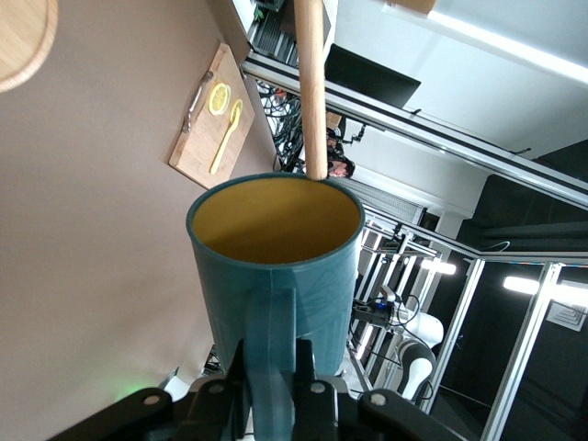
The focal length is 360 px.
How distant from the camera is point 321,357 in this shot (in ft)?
0.553

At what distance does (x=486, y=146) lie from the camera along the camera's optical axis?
69.9cm

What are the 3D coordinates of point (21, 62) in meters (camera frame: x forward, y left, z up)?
(0.288, 0.224, 0.132)

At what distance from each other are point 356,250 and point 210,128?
1.974 ft

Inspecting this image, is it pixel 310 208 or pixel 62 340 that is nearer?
pixel 310 208

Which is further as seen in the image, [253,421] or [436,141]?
[436,141]

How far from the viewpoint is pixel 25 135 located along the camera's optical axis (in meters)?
0.326

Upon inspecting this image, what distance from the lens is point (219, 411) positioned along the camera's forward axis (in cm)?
10.1

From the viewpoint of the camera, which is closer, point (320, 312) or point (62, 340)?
point (320, 312)

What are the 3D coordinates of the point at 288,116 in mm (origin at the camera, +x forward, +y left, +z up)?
(1318, 33, 401)

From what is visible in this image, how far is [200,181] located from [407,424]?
70.4cm

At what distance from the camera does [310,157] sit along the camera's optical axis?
17.4 centimetres

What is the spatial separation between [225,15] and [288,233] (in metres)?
0.547

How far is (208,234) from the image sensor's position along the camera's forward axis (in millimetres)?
174

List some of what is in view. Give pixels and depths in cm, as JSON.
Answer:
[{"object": "rack", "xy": [310, 83], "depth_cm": 14.8}, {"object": "cup", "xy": [276, 266], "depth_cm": 13.4}]

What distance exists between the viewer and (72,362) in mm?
564

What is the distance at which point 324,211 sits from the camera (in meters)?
0.194

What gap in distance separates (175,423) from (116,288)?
0.575 m
